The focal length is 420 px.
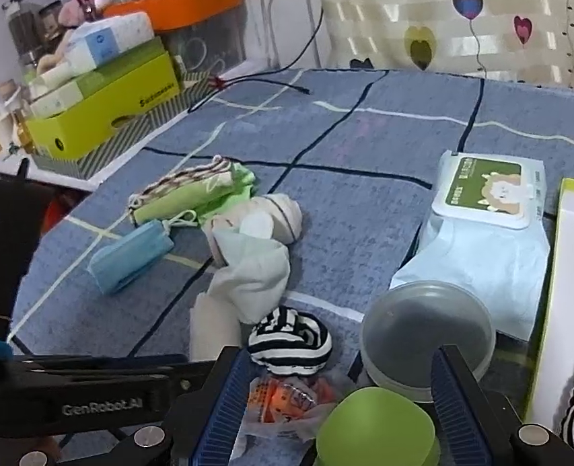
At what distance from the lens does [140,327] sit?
0.322 metres

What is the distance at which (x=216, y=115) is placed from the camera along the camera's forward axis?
623 millimetres

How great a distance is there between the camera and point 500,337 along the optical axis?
0.236 m

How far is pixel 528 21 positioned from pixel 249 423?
2.226ft

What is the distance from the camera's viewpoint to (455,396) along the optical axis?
0.293 feet

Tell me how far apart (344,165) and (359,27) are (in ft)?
1.155

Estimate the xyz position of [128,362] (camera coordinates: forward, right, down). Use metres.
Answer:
(0.222, -0.094, 0.074)

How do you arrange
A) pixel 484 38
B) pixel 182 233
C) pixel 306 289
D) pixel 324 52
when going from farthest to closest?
pixel 324 52
pixel 484 38
pixel 182 233
pixel 306 289

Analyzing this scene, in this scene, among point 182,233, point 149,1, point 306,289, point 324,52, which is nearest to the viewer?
point 306,289

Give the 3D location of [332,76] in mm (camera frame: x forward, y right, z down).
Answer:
(658, 72, -263)

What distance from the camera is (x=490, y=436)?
0.070 metres

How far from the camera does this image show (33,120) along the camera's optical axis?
2.071ft

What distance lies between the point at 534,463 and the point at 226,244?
252mm

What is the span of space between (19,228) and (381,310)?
180mm

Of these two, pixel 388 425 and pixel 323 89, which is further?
pixel 323 89

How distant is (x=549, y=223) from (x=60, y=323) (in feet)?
1.469

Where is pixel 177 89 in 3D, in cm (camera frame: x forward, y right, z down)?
(77.8, -22.5, -28.6)

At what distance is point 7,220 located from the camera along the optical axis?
5.49 inches

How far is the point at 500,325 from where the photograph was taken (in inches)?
8.28

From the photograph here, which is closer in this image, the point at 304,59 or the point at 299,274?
the point at 299,274

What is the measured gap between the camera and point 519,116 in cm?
45.1

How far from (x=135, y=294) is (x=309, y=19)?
0.664m

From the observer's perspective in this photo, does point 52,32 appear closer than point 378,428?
No
